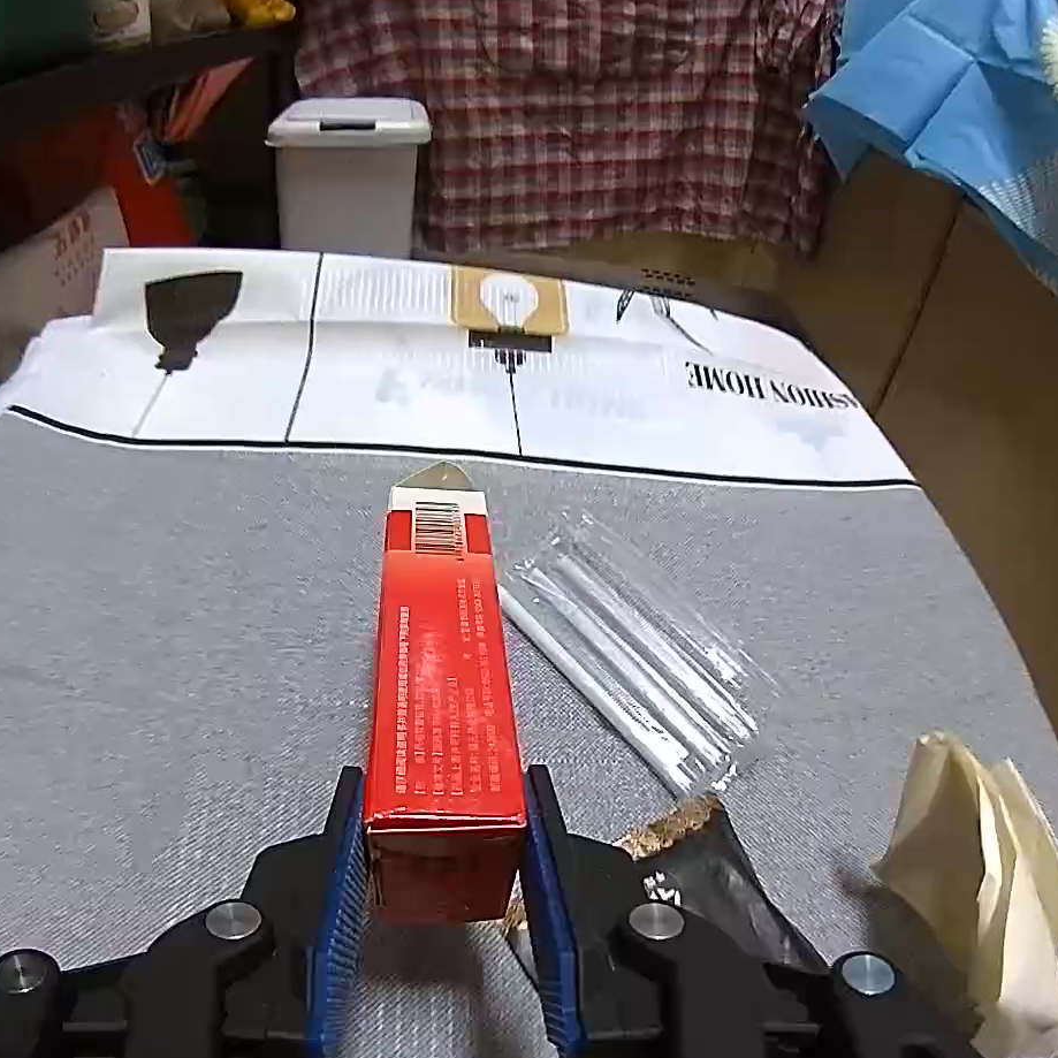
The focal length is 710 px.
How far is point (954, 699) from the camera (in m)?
0.21
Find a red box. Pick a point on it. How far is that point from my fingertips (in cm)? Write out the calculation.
Where the fingertips would meet: at (446, 794), depth ≈ 13.1 cm
Red box: at (443, 786), depth ≈ 10.9 cm
Ahead = object depth - fingertip depth = 10.9 - 13.1 = -2.2 cm
Right of the fingertips ≈ 0.0 cm
Down from the fingertips ≈ -0.7 cm
Total distance = √(ahead² + right² + down²) = √((-2.2)² + 0.0² + (-0.7)²) = 2.3 cm
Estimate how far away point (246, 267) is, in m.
0.32
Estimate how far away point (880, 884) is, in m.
0.17
